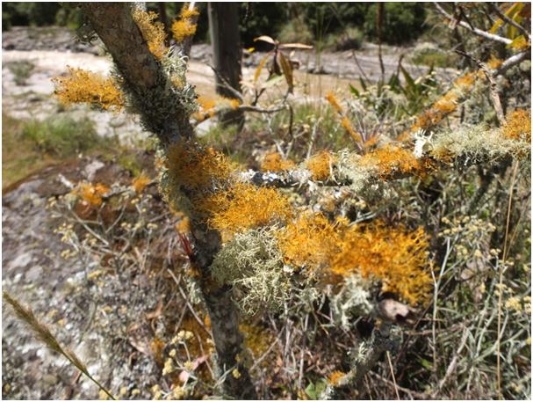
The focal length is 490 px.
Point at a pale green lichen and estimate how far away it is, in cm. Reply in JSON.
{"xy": [254, 271], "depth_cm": 36.8}
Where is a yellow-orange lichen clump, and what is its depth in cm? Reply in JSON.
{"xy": [360, 252], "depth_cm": 30.8}
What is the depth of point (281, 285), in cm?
34.4
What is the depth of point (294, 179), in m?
0.451
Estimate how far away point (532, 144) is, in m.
0.401
